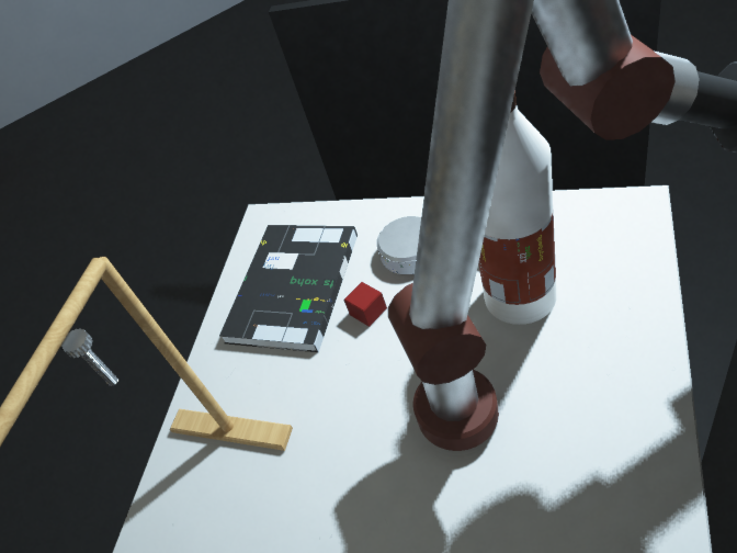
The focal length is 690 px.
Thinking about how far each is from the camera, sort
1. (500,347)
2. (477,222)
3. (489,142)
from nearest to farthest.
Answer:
1. (489,142)
2. (477,222)
3. (500,347)

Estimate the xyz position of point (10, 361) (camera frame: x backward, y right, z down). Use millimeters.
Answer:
(-2254, -1199, 285)

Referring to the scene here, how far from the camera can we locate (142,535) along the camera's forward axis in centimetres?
78.8

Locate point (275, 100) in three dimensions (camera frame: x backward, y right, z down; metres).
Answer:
(-2.881, -0.388, -0.737)

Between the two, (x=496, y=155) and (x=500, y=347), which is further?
(x=500, y=347)

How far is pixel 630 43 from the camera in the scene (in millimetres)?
519

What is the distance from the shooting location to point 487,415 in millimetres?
752

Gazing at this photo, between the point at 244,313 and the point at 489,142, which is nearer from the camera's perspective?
the point at 489,142

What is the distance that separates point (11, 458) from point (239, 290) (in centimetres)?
143.9

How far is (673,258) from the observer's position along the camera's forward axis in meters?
0.871

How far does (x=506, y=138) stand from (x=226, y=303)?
0.498m

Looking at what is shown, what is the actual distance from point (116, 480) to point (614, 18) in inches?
70.30

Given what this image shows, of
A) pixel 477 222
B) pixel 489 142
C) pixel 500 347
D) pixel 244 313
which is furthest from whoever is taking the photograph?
pixel 244 313

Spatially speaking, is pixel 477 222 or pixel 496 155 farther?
pixel 477 222

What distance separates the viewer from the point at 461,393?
0.718 m

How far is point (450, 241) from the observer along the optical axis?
560mm

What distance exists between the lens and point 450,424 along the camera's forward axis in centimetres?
75.5

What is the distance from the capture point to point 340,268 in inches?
37.87

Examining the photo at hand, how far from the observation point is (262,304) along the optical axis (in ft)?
3.117

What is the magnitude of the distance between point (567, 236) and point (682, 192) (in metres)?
1.324

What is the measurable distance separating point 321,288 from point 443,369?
327mm

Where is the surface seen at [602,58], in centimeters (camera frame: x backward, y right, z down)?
(-50.8, 16.8, -15.6)

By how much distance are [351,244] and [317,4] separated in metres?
0.479
